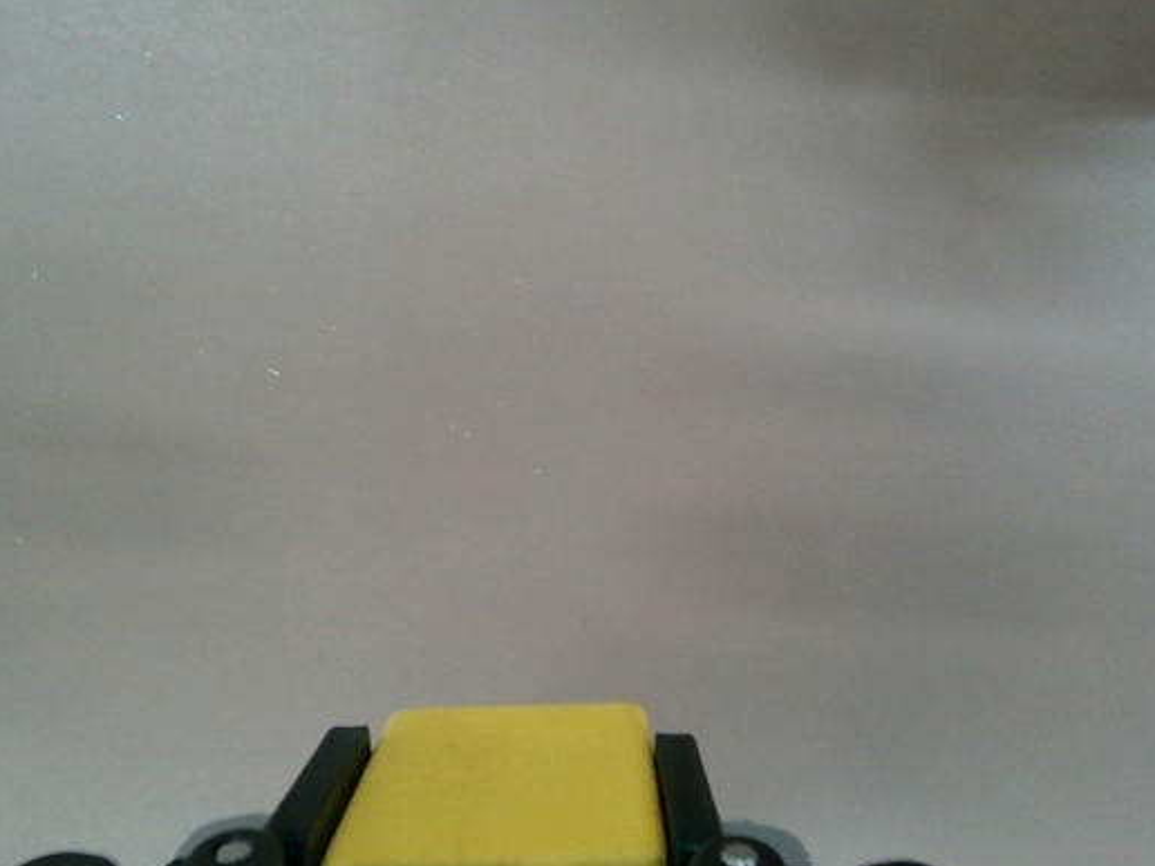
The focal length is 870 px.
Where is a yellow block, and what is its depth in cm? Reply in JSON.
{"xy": [495, 842], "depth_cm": 12.2}
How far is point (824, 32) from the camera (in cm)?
42.0
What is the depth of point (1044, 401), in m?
0.484
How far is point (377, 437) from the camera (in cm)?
48.2
